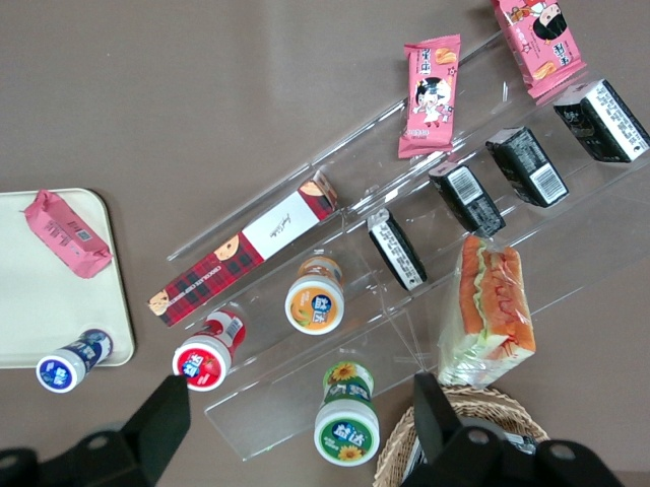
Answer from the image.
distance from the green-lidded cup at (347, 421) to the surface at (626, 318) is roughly 43.0 cm
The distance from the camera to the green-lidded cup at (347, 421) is 32.2 cm.
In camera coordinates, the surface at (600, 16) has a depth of 43.7 cm.
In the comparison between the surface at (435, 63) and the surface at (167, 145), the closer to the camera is the surface at (435, 63).
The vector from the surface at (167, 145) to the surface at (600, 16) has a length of 53.8 cm.
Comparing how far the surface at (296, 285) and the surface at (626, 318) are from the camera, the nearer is the surface at (296, 285).
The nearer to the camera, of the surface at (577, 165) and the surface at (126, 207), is the surface at (577, 165).
